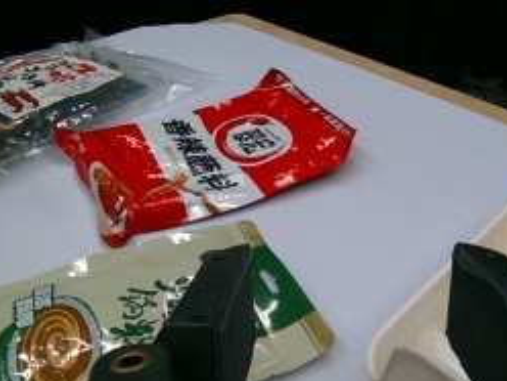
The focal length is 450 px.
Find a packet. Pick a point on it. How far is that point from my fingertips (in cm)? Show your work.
Where the fingertips would meet: pixel (349, 272), depth ≈ 11.2 cm
Packet: pixel (187, 166), depth ≈ 35.4 cm
Ahead = object depth − fingertip depth = 35.4 − 11.2 = 24.2 cm
Right of the fingertips ≈ -11.0 cm
Down from the fingertips ≈ -6.9 cm
Straight-line distance = √(ahead² + right² + down²) = √(24.2² + (-11.0)² + (-6.9)²) = 27.5 cm
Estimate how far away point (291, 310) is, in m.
0.258
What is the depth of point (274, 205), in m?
0.336
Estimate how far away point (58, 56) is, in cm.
47.0
